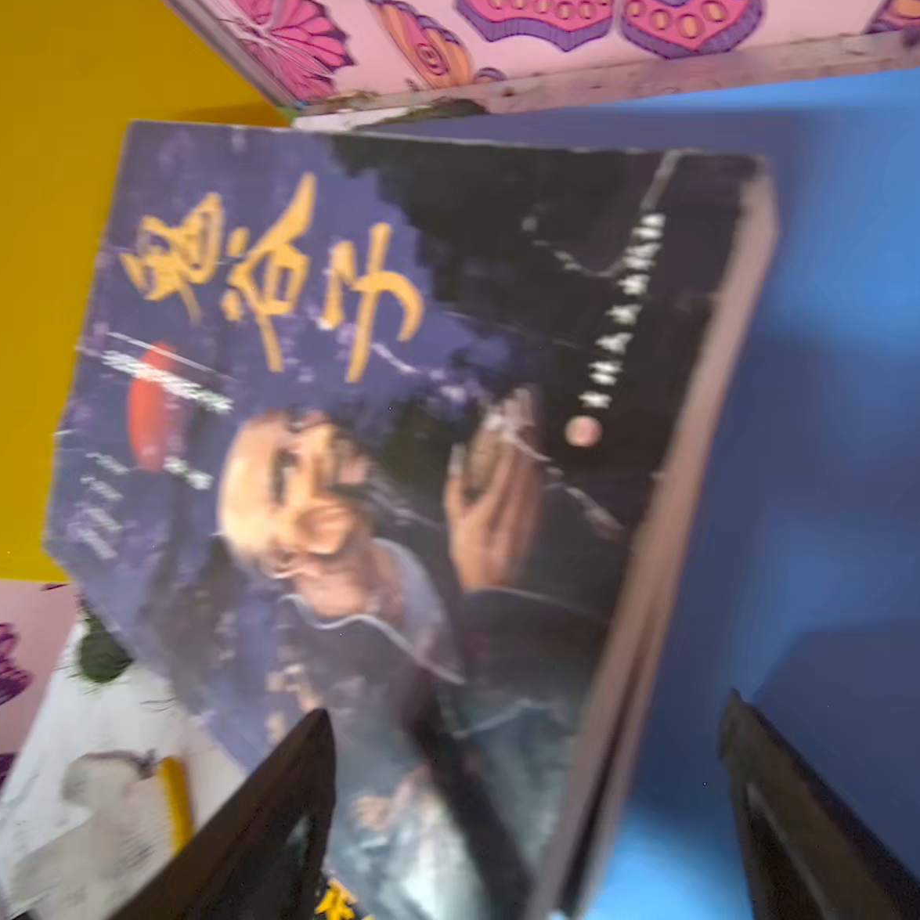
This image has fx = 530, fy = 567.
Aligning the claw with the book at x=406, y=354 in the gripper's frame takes 1.0 in left and 2.0 in up.
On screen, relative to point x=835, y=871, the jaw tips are higher.
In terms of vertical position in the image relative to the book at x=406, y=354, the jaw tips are further down.
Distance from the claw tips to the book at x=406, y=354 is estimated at 3.0 in.
